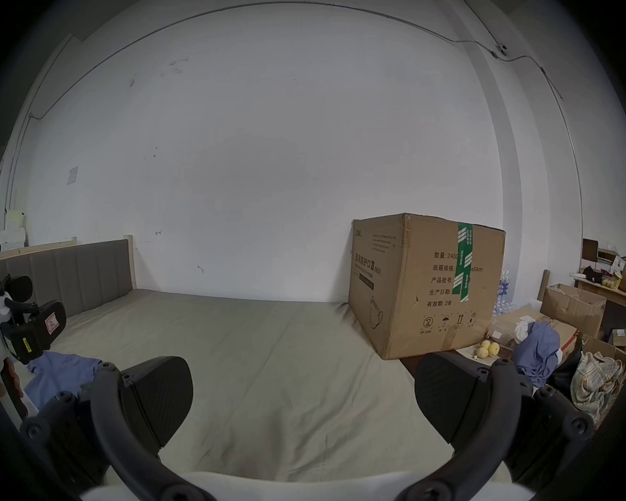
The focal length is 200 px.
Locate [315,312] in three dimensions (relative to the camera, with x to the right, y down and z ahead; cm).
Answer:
(1.3, 32.4, 102.8)

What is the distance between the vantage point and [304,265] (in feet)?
3.85

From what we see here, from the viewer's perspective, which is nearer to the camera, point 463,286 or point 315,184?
point 463,286

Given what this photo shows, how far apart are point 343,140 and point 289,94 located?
1.563 ft

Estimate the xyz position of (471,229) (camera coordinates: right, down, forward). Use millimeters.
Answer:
(568, -79, 579)

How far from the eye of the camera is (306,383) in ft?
1.60

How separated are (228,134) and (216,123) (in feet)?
0.45

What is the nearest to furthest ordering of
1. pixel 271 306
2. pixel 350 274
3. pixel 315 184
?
pixel 271 306 → pixel 315 184 → pixel 350 274

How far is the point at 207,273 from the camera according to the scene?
1136 millimetres

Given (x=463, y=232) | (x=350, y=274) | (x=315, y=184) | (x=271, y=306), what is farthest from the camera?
(x=350, y=274)

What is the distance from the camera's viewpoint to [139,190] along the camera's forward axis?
103.1 cm

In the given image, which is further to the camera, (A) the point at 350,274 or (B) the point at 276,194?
(A) the point at 350,274

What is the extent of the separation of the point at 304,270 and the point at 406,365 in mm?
762

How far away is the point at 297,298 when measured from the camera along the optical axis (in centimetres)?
119.0

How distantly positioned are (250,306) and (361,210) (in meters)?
0.83

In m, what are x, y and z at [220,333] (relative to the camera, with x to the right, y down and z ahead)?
(-0.372, 0.334, 0.716)

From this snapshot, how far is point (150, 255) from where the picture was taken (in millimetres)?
1090

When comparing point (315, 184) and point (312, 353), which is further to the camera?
point (315, 184)

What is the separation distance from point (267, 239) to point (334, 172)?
0.55 meters

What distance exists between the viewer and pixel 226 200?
1.10 m

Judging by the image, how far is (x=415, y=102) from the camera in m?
1.09

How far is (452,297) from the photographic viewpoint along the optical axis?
0.60m

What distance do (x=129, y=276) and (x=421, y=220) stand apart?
1708mm
